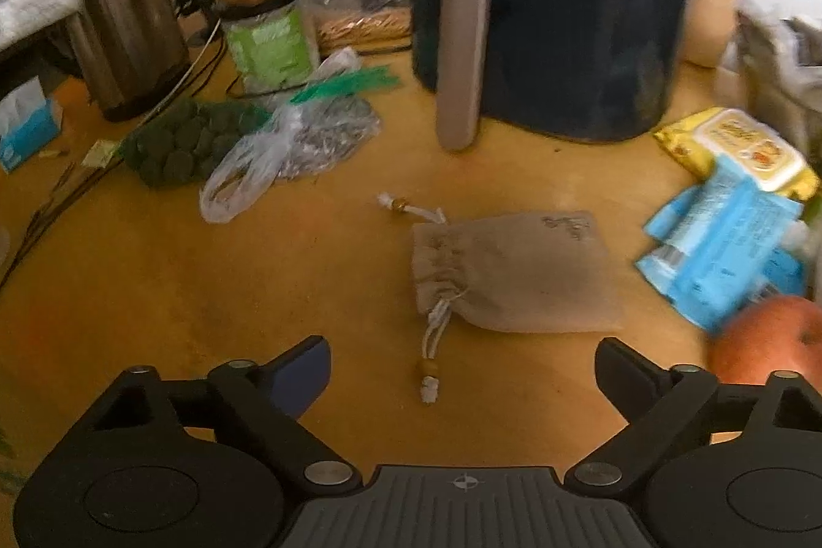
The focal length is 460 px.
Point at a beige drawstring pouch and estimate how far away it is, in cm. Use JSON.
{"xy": [519, 274], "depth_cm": 27.6}
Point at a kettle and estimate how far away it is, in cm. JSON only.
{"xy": [127, 13], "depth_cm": 37.5}
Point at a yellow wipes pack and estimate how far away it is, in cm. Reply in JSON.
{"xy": [740, 149], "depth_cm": 31.4}
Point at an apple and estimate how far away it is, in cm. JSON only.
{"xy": [776, 339], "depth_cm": 19.2}
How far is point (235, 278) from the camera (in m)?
0.295
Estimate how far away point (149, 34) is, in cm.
41.2
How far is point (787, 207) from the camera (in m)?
0.266
